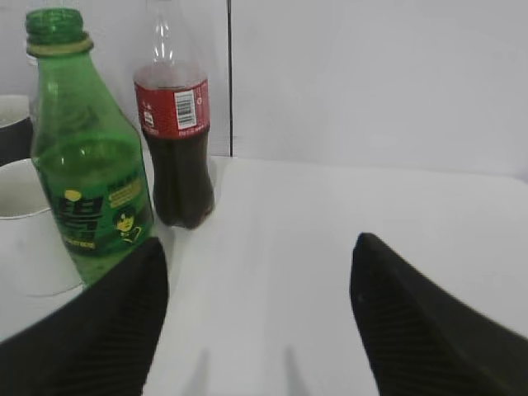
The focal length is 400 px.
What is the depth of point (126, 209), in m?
0.251
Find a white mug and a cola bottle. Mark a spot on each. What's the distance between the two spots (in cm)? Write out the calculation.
White mug: at (35, 261), depth ~ 31.5 cm
Cola bottle: at (171, 84), depth ~ 33.5 cm
Gap across the image ~ 17.4 cm
Depth gap = 33.5 - 31.5 = 2.0 cm
Straight-line distance = sqrt(gap across the image**2 + depth gap**2) = sqrt(17.4**2 + 2.0**2) = 17.5 cm
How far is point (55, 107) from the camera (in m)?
0.215
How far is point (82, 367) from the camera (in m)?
0.069
